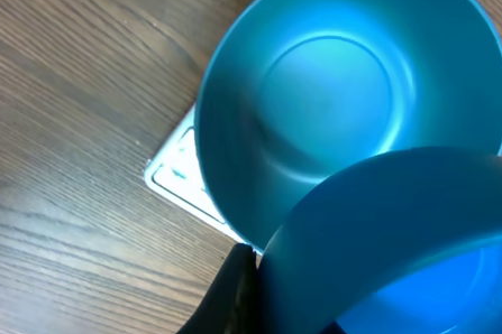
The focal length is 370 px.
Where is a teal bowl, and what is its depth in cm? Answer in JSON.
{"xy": [357, 73], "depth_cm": 24.1}
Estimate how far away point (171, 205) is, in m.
0.292
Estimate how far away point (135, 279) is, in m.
0.307
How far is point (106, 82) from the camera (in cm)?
25.8
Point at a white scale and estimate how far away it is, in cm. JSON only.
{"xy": [173, 176], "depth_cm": 26.8}
